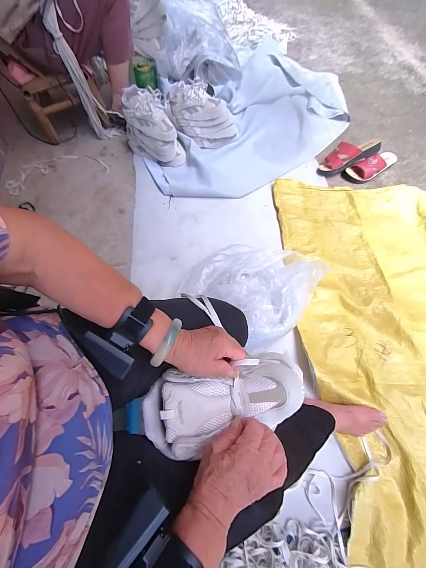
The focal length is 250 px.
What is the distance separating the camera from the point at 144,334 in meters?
0.30

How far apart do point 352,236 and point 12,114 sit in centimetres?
159.8

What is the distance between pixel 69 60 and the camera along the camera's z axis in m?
0.91

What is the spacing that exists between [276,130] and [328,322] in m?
0.90

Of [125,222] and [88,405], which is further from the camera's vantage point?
[125,222]

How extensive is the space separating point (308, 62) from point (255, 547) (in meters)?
2.08

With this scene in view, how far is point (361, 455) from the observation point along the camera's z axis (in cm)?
64.5

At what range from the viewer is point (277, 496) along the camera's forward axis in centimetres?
36.2

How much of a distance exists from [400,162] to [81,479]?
147.1 cm

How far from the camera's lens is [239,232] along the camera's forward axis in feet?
3.07

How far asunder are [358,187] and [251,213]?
0.47m

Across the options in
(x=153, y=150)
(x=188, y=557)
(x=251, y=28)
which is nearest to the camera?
(x=188, y=557)

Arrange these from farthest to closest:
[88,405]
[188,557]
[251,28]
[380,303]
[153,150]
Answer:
[251,28] > [153,150] > [380,303] > [88,405] > [188,557]

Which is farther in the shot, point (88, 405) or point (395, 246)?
point (395, 246)

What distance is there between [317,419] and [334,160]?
3.166 ft

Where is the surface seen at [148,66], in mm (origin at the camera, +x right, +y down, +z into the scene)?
(-280, -937, 1104)

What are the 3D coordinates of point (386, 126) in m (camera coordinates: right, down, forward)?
(0.820, -0.748, 1.249)

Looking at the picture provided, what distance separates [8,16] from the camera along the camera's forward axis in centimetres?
79.3

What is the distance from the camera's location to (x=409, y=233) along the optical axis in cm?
95.1

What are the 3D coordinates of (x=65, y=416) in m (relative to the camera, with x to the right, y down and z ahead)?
(-0.155, 0.140, 0.262)

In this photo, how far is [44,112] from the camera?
1.03 meters

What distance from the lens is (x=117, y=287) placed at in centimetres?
29.1

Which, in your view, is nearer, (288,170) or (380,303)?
(380,303)
